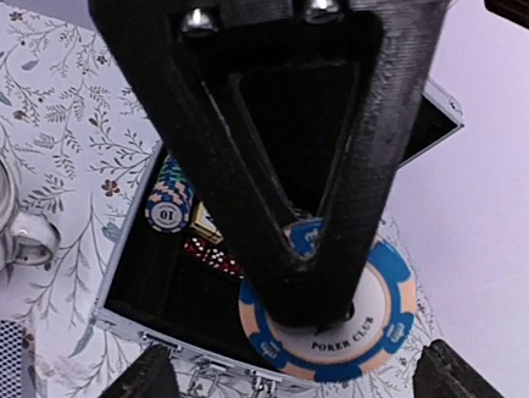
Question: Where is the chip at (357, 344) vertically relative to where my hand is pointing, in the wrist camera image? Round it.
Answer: Up 0.01 meters.

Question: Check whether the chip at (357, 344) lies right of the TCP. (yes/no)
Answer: Yes.

